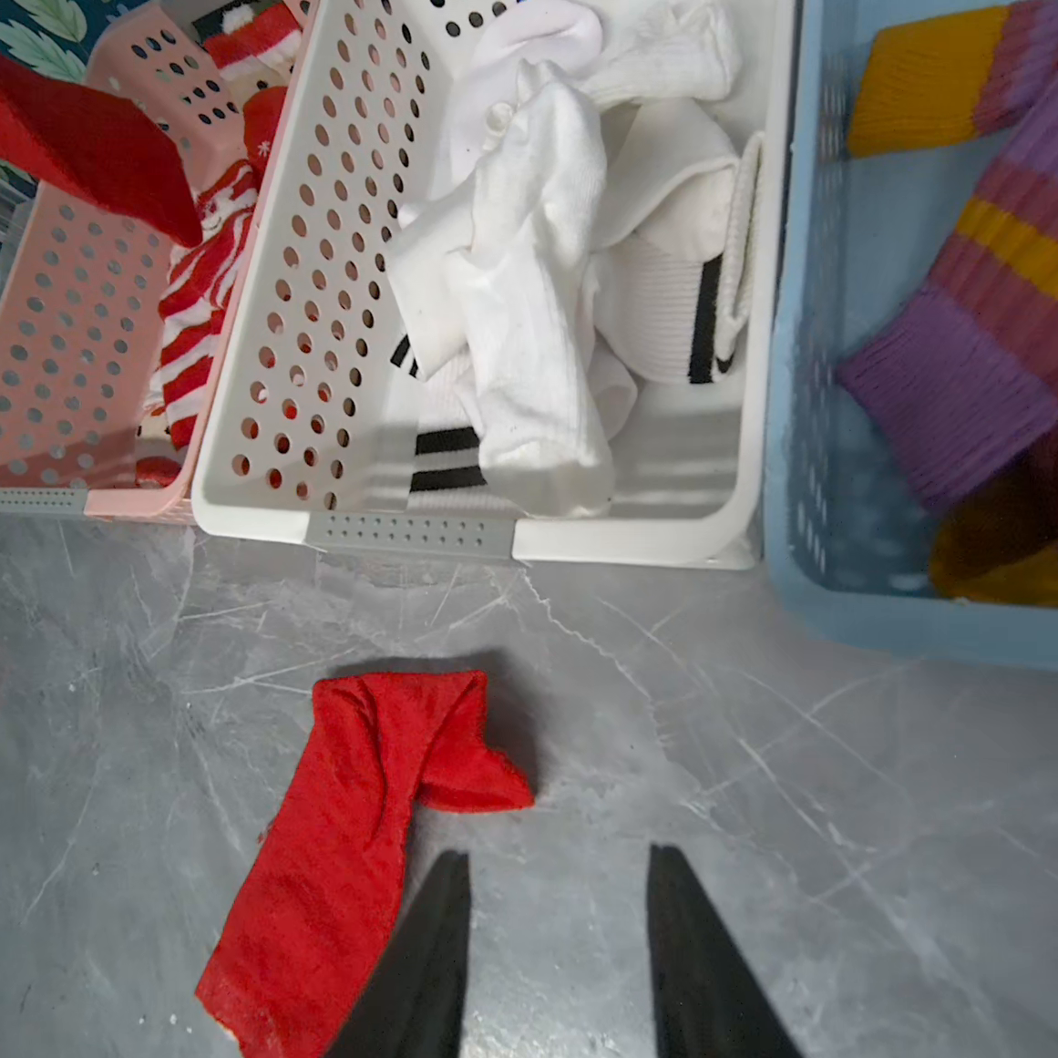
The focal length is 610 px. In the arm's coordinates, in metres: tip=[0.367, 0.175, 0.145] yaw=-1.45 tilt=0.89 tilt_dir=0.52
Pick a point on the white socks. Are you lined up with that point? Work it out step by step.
White socks: pixel (538, 283)
Going straight down, the gripper lands at: (713, 819)
Offset right in the image ≈ -0.025 m
Offset up in the image ≈ 0.151 m
Image right, in the arm's axes = (cos(yaw), sin(yaw)) = (cos(-1.45), sin(-1.45)) = (0.121, -0.993)
Image up, in the arm's axes = (-sin(yaw), cos(yaw)) = (0.993, 0.121)
Move = offset right · image right + offset up · image up = -0.025 · (0.121, -0.993) + 0.151 · (0.993, 0.121) = (0.147, 0.043) m
New position = tip + move = (0.367, 0.175) + (0.147, 0.043) = (0.514, 0.218) m
Distance to move = √(0.147² + 0.043²) = 0.153 m
Lined up (within 0.02 m)? 0.153 ≥ 0.02, so no
